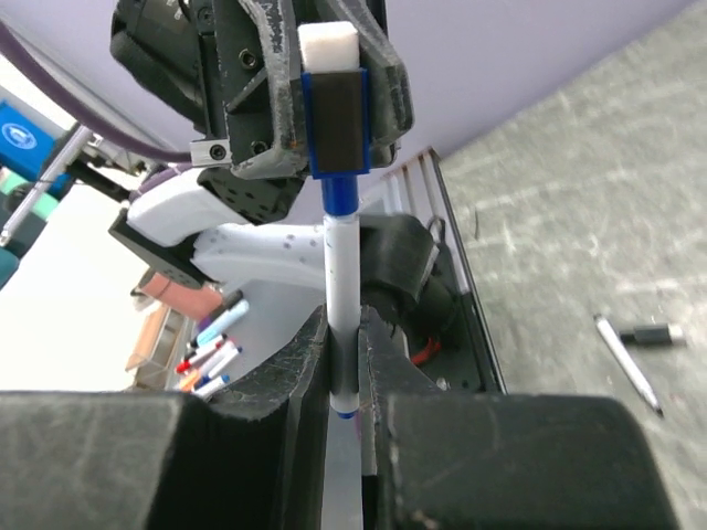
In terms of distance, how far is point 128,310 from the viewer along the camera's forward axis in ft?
7.604

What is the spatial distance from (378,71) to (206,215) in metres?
0.309

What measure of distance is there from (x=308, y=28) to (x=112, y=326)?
251.2cm

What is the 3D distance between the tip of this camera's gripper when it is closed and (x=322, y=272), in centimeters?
25.3

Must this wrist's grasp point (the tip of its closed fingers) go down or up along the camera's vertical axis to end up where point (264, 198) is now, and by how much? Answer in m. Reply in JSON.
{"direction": "up", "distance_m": 0.060}

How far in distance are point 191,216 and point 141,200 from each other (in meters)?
0.074

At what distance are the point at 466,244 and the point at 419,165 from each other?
0.649 feet

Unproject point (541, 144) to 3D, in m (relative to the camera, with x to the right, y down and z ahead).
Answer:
(0.219, -0.144, 0.526)

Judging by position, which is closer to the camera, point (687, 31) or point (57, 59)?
point (687, 31)

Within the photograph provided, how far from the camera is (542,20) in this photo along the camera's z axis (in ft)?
1.741

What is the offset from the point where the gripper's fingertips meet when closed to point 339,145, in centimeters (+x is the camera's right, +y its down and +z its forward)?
(0.1, -4.3, -5.9)

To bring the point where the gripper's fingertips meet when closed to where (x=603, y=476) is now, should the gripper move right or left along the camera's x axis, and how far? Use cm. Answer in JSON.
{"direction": "right", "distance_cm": 2.2}

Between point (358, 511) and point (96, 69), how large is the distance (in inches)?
25.11

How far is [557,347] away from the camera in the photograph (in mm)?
377

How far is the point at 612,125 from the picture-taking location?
1.554 feet

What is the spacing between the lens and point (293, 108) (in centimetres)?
8.9

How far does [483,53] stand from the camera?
0.557m

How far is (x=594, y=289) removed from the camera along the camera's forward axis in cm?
38.4

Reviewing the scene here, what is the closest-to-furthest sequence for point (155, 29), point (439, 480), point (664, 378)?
point (439, 480)
point (155, 29)
point (664, 378)

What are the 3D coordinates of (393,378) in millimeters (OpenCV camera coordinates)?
(6, 22, 84)

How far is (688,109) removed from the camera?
424mm

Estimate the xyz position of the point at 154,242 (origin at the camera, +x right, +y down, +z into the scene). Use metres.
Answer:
(-0.215, -0.021, 0.448)

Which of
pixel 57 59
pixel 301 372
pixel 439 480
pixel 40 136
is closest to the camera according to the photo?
pixel 439 480

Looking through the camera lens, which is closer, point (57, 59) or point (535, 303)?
point (535, 303)

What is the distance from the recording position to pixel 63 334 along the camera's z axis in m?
2.036

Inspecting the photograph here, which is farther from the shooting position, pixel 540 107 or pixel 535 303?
pixel 540 107

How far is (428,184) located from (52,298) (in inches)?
85.34
